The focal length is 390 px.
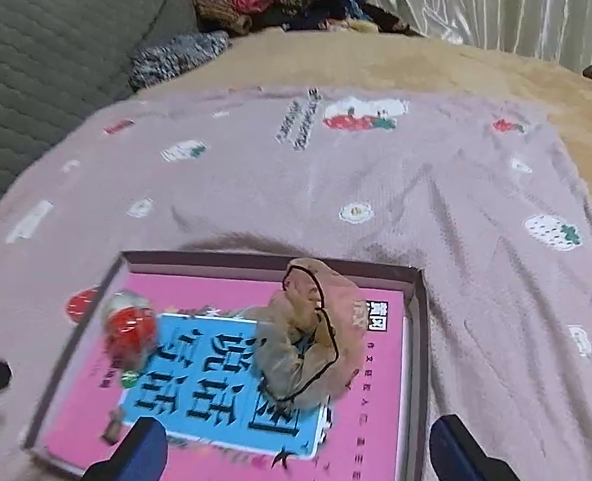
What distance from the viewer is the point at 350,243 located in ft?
1.298

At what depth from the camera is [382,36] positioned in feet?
4.137

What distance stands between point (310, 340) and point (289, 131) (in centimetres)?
40.4

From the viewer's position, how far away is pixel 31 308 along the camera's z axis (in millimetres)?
377

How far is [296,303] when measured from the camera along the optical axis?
297mm

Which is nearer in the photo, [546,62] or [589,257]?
[589,257]

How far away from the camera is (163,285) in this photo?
15.16 inches

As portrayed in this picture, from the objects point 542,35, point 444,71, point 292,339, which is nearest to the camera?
point 292,339

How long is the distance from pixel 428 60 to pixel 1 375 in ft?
3.787

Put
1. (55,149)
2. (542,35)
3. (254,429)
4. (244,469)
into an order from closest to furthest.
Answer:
1. (244,469)
2. (254,429)
3. (55,149)
4. (542,35)

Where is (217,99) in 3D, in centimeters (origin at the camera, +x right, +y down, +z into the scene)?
(-16.0, -29.7, 76.7)

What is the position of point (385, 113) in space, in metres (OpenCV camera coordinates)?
(0.152, -0.227, 0.651)

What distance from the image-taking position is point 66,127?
33.31 inches

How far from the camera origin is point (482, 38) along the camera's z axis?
76.02 inches

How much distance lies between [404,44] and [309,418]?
4.083 ft

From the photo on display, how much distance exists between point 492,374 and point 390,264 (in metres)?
0.141

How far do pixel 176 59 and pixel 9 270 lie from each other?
2.827 feet

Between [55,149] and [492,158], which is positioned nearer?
[492,158]

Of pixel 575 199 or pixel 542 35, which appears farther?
pixel 542 35

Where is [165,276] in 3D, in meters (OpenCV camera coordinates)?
(-0.137, 0.034, 0.395)

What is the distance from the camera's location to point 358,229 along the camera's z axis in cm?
41.1

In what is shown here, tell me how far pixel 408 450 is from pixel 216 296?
0.728 feet

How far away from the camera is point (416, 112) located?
65.5 centimetres
